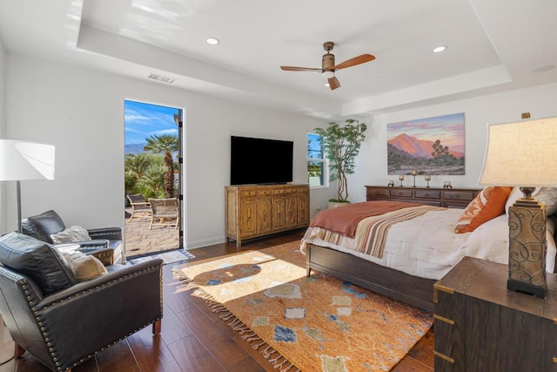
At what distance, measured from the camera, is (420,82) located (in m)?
4.70

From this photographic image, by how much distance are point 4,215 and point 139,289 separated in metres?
2.29

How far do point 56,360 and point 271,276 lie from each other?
2.05 m

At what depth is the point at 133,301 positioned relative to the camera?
180 centimetres

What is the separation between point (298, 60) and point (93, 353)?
12.5ft

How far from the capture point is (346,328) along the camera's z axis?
209 cm

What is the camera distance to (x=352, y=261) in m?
2.65

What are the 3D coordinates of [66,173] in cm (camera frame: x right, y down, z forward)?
(-264, -15, 329)

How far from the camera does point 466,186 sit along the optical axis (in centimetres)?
491

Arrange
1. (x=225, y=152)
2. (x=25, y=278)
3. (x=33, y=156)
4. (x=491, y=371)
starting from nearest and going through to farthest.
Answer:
(x=491, y=371)
(x=25, y=278)
(x=33, y=156)
(x=225, y=152)

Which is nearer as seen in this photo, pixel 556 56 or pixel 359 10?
pixel 359 10

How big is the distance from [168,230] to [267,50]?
4.35 metres

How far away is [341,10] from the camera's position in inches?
103

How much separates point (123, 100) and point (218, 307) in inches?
122

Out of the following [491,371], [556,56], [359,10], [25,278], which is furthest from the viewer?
[556,56]

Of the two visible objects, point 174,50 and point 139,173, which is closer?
point 174,50

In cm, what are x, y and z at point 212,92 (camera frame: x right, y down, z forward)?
(-109, -154, 439)

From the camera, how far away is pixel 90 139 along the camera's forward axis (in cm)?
346

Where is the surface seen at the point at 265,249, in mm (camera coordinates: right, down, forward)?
(-205, 1032, 4297)

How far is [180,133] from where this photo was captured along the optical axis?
440 cm

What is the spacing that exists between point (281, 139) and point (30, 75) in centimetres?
396

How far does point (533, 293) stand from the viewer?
113cm

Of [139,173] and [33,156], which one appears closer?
[33,156]
